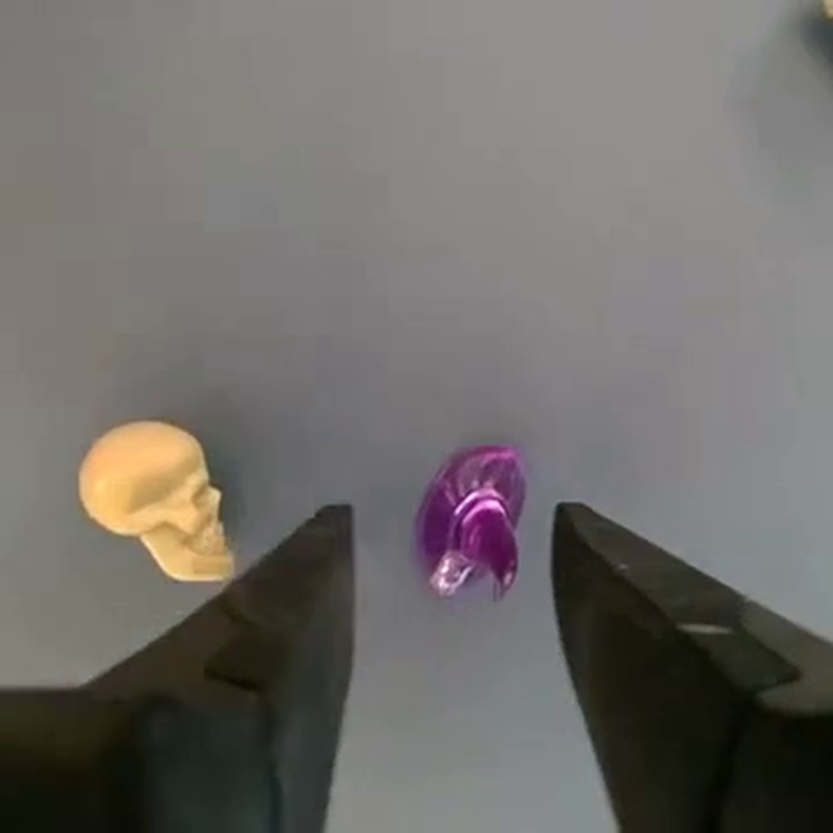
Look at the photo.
the cream skull physical width = 1.7 cm.
lens-to-purple decoration distance = 11.0 cm.
